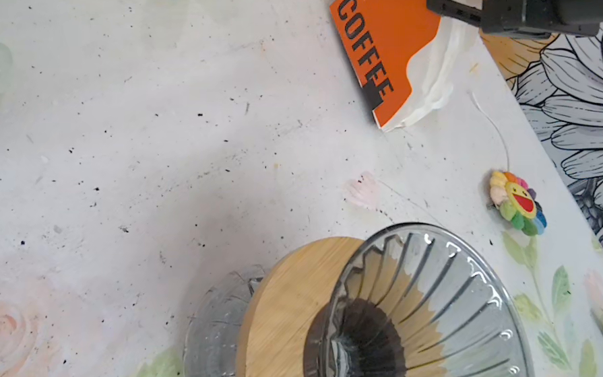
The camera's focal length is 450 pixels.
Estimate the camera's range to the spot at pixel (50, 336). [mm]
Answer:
It's about 263 mm away.
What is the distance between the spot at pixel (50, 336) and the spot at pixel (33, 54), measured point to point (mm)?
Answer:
approx 173 mm
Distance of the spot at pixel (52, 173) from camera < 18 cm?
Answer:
no
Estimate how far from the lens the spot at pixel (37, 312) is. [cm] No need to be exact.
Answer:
The camera is 26 cm from the spot at pixel (37, 312).
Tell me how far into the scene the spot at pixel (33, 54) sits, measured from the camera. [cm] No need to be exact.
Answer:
It's about 30 cm away.
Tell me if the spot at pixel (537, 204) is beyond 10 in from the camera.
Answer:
yes
